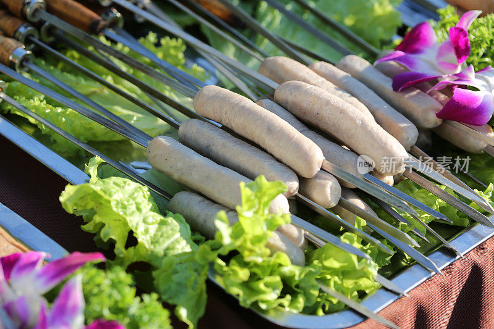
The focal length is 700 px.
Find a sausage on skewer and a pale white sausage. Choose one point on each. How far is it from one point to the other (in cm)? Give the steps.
Sausage on skewer: at (342, 124), depth ≈ 58.3 cm
Pale white sausage: at (202, 174), depth ≈ 54.5 cm
Gap in the image plane ≈ 12.1 cm
Depth gap = 58.3 - 54.5 = 3.8 cm
Distance = √(gap in the image plane² + depth gap²) = √(12.1² + 3.8²) = 12.7 cm
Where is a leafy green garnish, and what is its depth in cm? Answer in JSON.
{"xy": [277, 267], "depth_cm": 49.8}
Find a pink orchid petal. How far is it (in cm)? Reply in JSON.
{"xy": [63, 269], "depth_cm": 43.9}
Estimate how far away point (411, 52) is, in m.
0.693
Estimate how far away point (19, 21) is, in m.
0.715
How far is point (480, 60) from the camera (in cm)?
69.3
